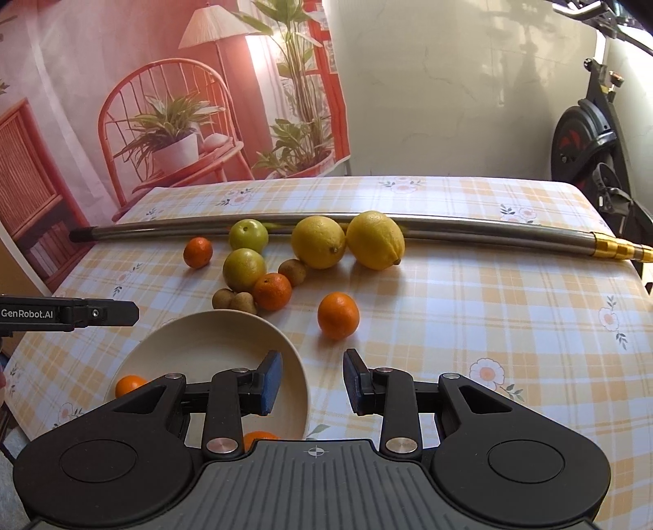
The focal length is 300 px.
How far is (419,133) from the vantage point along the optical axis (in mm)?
1205

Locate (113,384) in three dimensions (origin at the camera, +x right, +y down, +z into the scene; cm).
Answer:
(-19.1, 9.5, 23.6)

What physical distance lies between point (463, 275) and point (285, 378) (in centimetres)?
20.1

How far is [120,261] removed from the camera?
17.32 inches

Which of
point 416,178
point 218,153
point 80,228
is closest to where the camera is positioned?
point 416,178

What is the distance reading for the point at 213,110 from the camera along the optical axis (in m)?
0.761

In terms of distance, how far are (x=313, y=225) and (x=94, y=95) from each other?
0.710 meters

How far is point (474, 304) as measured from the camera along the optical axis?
0.851ft

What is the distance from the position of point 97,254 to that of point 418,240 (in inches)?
22.18

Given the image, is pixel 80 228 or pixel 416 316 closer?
pixel 416 316

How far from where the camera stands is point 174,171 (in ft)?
2.513

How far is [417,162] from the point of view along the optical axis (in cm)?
130.9

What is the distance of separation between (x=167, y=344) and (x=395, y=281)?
23.8 centimetres

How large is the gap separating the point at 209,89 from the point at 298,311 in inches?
30.80

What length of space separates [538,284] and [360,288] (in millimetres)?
194

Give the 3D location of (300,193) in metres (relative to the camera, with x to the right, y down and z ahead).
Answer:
(-0.020, -0.147, 0.474)

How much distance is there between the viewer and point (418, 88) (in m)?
1.058

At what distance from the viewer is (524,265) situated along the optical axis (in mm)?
276

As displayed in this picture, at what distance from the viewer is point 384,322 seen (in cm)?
26.9

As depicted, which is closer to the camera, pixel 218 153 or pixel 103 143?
pixel 103 143

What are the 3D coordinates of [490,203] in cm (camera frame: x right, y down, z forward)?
(25.0, -11.4, 36.5)

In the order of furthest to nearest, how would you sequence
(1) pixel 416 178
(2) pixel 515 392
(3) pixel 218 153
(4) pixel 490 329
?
1. (3) pixel 218 153
2. (1) pixel 416 178
3. (4) pixel 490 329
4. (2) pixel 515 392
